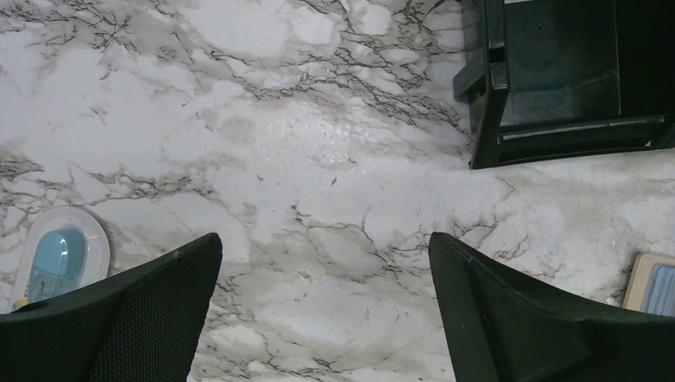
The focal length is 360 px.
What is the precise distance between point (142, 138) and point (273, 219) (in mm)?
119

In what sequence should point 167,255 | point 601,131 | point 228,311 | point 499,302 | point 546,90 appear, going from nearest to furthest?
point 499,302, point 167,255, point 601,131, point 546,90, point 228,311

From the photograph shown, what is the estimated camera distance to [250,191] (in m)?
0.271

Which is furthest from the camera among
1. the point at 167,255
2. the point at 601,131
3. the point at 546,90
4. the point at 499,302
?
the point at 546,90

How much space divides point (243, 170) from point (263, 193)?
23 millimetres

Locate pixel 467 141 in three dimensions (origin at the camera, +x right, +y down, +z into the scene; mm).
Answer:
(92, -35, 252)

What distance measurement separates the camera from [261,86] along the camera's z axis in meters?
0.264

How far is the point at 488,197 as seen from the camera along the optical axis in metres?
0.253

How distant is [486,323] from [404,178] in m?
0.171

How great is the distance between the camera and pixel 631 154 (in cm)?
24.1

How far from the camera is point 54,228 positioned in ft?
0.933

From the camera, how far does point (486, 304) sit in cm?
9.3

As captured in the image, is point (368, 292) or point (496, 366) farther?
point (368, 292)

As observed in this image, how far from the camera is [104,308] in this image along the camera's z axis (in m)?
0.075

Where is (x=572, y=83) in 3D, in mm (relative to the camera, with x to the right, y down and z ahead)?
(160, -73, 240)

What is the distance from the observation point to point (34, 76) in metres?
0.281

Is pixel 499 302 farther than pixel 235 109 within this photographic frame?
No

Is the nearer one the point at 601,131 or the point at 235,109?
the point at 601,131

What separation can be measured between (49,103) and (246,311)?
22.4 centimetres

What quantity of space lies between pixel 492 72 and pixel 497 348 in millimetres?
134

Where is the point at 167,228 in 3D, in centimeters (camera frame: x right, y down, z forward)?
(-13.2, 2.9, 27.9)

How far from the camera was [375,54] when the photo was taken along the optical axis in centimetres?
25.4

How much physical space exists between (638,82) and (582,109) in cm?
3.2
